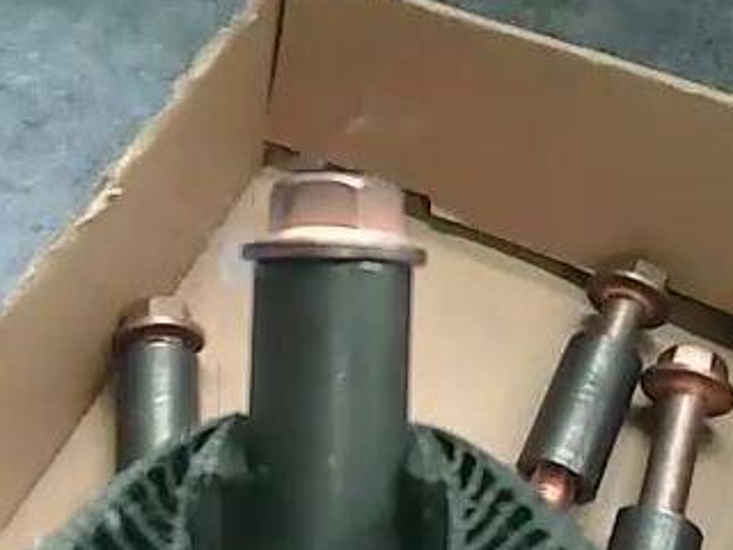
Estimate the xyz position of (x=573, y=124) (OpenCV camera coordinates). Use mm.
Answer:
(47, -34, 232)

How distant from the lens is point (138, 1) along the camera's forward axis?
0.317 meters

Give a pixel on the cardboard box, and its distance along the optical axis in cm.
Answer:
[594, 106], 22.7 cm

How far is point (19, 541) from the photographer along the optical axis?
0.712ft

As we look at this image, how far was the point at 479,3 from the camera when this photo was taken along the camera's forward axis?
315 millimetres

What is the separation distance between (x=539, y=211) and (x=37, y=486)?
129mm

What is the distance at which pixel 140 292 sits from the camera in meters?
0.239

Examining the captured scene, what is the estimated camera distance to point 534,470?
8.50 inches

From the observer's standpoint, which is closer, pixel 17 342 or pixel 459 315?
pixel 17 342

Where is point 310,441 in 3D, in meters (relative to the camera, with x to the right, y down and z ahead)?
(-0.006, 0.017, 0.108)

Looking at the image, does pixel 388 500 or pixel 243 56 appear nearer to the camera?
pixel 388 500

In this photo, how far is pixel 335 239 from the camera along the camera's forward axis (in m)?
0.107

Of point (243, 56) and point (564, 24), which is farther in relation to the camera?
point (564, 24)

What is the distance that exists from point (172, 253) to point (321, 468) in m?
0.148

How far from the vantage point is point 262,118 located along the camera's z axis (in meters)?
0.269

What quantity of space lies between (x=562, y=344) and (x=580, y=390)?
1.07 inches

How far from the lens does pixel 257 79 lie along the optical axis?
0.258 metres

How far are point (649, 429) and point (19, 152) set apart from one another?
7.06 inches
